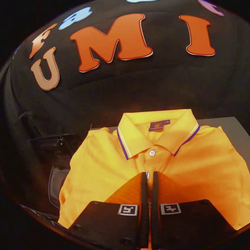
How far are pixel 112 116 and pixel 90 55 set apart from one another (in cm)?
44.4

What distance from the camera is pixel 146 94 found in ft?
1.82

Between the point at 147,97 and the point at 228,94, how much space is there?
502 millimetres

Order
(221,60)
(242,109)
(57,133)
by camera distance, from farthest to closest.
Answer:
(57,133) → (242,109) → (221,60)

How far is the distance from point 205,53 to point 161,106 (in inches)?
16.91

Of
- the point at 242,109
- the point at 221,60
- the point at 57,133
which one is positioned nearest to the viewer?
the point at 221,60

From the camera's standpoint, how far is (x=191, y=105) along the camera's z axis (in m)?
0.54

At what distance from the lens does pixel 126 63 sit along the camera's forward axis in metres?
0.45

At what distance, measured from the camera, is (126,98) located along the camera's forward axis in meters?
0.59

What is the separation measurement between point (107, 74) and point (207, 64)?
509 millimetres

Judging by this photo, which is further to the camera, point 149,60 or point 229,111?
point 229,111

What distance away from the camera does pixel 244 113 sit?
1.466 ft

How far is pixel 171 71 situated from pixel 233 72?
377 millimetres

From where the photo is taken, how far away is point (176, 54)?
14.52 inches

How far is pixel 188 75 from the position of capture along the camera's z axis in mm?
430

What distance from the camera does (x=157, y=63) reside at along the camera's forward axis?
0.43 meters

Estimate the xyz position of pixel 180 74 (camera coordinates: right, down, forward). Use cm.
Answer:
(25.3, -28.6, 43.8)

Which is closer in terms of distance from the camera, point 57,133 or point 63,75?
point 63,75

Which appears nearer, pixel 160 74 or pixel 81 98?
pixel 160 74

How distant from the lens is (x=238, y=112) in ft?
1.52

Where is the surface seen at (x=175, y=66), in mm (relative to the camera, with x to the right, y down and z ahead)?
(217, -321, 416)

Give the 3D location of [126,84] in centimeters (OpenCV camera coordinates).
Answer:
(-0.1, -23.7, 53.2)

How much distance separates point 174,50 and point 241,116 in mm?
726
